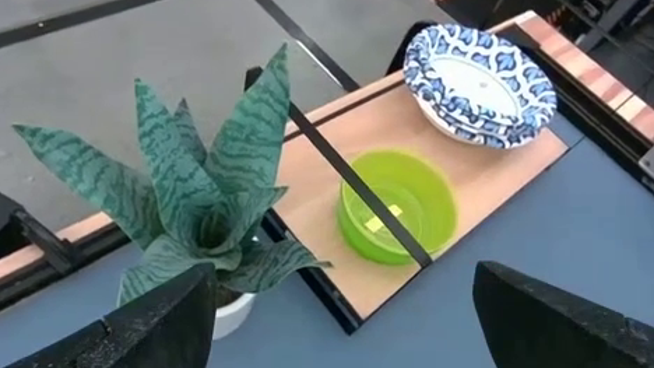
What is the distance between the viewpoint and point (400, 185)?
20.07 inches

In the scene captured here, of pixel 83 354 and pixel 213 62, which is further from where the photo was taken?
pixel 213 62

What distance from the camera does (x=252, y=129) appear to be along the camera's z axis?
31.1cm

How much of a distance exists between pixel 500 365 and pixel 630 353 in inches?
1.39

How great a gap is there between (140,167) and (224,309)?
1.237 metres

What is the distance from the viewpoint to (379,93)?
2.217 ft

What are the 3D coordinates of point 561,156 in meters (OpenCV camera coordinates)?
(0.328, -0.039, 0.653)

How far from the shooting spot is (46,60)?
1.656 metres

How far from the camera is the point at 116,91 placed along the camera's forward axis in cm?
165.4

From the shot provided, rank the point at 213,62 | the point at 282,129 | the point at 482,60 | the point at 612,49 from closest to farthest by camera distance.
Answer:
the point at 282,129 → the point at 482,60 → the point at 213,62 → the point at 612,49

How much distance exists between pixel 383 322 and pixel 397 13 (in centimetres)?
238.8

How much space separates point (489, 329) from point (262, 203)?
0.611 feet

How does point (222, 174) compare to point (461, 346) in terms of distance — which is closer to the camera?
point (222, 174)

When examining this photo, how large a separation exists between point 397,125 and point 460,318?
0.245 meters

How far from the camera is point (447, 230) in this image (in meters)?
0.466

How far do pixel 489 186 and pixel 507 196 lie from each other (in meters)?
0.026

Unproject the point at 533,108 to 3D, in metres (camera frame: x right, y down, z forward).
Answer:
(0.284, -0.104, 0.644)

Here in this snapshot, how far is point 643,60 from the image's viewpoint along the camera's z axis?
2925 mm

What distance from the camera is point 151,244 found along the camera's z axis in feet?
0.982

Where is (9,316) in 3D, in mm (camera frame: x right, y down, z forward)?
(-276, 115, 372)

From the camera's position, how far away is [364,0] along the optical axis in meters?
2.553

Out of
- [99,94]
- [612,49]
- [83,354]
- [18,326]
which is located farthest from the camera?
[612,49]
